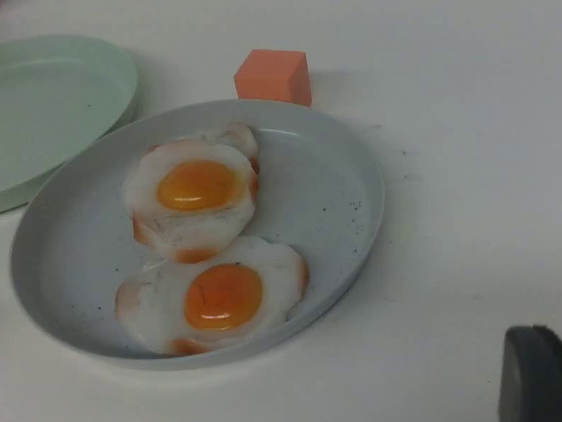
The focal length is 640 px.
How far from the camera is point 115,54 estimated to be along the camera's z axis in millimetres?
475

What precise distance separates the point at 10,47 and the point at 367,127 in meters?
0.286

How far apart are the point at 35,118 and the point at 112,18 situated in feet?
0.488

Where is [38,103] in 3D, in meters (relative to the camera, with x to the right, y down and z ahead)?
(-0.166, -0.075, 0.468)

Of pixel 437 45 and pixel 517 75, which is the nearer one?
pixel 517 75

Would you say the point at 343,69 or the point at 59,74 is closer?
the point at 343,69

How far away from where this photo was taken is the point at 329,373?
0.889 ft

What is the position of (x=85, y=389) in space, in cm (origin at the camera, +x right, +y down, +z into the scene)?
(-8.4, 7.7, 28.9)

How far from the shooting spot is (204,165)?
0.353 meters

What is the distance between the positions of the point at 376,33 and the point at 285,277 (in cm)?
24.9

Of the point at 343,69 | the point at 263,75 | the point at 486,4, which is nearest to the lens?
the point at 263,75

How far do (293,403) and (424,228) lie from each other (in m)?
0.113

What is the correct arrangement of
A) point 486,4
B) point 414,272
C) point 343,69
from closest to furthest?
point 414,272, point 343,69, point 486,4

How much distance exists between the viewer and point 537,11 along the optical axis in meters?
0.465

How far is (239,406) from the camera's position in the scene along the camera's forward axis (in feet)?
0.879

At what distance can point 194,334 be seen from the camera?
0.289 m

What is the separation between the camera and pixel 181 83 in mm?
466

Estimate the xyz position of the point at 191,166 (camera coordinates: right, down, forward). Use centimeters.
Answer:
(-4.8, -2.4, 35.4)

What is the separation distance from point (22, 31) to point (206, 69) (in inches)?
7.65

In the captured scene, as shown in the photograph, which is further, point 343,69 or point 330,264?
point 343,69

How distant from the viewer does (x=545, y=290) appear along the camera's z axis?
282mm

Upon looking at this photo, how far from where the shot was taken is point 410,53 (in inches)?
17.69

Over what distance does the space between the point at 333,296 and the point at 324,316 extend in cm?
1.4
